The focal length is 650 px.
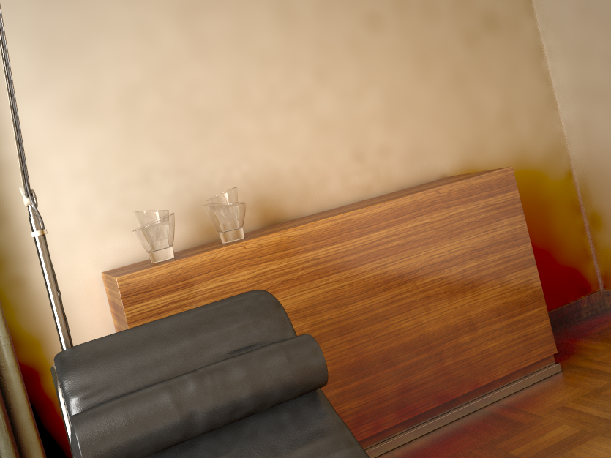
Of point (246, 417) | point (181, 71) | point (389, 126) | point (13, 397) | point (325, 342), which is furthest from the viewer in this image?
point (389, 126)

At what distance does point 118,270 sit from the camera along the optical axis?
2.34 metres

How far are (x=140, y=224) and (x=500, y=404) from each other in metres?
1.57

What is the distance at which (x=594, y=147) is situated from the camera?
10.8 feet

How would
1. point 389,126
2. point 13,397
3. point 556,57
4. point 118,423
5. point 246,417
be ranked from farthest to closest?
point 556,57 → point 389,126 → point 13,397 → point 246,417 → point 118,423

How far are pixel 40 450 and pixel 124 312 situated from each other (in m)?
0.54

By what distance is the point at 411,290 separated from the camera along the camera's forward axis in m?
2.51

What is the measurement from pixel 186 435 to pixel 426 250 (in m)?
1.41

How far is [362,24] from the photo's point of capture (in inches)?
116

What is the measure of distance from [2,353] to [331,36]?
6.10 feet

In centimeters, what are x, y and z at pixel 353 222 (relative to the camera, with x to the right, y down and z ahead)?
(18, -3, 242)

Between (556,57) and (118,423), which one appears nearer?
(118,423)

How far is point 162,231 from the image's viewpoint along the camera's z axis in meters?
2.23

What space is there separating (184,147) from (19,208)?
2.18ft

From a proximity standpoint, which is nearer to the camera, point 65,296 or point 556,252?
point 65,296

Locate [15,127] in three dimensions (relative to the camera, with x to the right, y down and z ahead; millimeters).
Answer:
(-736, -257, 1612)

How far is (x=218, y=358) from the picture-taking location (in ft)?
5.14

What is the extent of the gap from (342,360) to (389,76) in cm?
137

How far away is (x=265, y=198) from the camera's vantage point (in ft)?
9.02

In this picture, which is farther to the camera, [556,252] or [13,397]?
[556,252]

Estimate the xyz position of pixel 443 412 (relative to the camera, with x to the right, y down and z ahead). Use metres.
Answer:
(0.54, 0.71, 2.58)

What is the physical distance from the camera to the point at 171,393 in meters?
1.39

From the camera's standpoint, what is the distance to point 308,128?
2.83 meters
